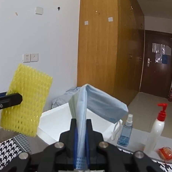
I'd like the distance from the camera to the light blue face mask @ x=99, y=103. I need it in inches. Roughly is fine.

Around 5 inches

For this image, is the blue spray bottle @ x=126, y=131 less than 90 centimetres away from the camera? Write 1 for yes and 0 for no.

1

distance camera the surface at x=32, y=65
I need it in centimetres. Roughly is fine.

Around 110 centimetres

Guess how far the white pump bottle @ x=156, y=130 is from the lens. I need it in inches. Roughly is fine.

Around 11 inches

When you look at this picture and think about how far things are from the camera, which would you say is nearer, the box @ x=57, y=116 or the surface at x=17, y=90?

The surface at x=17, y=90

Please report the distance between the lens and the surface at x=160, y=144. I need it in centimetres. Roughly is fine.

Around 36 centimetres

